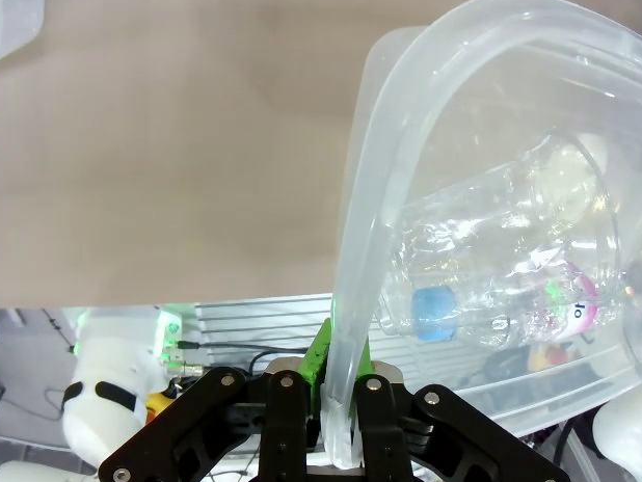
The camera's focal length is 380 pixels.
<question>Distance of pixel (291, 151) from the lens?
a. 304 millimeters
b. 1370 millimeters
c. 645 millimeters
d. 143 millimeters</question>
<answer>a</answer>
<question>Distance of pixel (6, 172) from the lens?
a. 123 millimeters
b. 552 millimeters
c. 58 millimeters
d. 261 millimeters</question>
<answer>d</answer>
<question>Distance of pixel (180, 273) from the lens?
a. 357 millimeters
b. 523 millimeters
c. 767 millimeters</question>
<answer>a</answer>
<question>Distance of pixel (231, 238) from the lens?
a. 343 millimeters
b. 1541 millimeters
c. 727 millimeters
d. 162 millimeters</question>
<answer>a</answer>
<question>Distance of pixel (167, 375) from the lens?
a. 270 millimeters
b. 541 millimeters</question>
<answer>b</answer>
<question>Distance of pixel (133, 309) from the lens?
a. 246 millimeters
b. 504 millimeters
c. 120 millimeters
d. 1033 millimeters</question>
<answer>b</answer>
